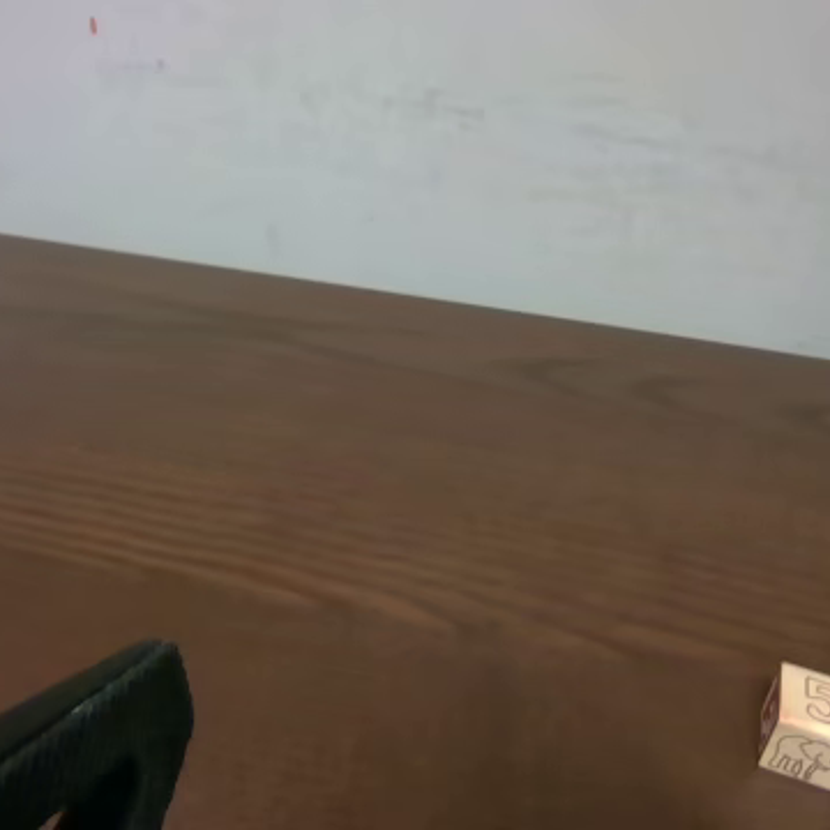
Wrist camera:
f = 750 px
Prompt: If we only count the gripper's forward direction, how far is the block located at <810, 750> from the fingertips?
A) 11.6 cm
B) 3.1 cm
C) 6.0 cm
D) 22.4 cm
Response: A)

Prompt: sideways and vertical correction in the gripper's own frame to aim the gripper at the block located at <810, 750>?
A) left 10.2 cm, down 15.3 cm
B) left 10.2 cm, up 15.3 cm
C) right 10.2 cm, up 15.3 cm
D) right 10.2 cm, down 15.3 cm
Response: D)

